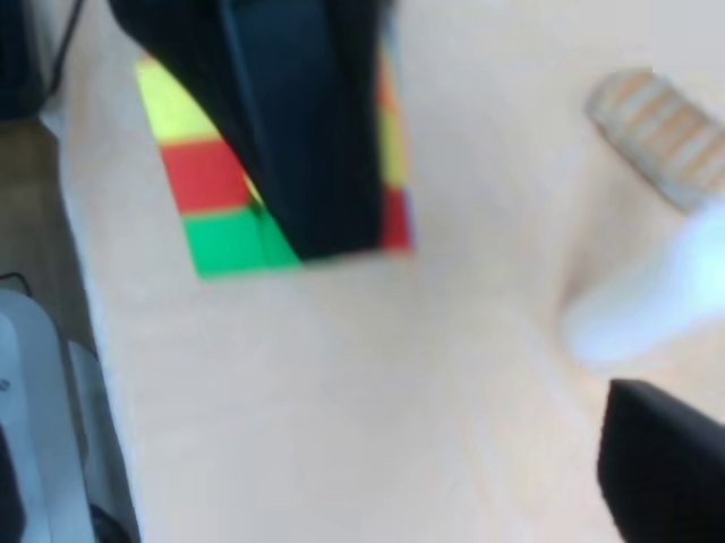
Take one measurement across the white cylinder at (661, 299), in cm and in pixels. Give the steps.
True size: about 4.4 cm
Edge pixels: (635, 262), (683, 330)
Size in the image = sqrt((683 - 635)^2 + (330 - 262)^2) = 83 px
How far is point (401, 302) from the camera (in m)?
0.449
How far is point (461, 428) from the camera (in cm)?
42.6
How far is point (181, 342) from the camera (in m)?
0.425
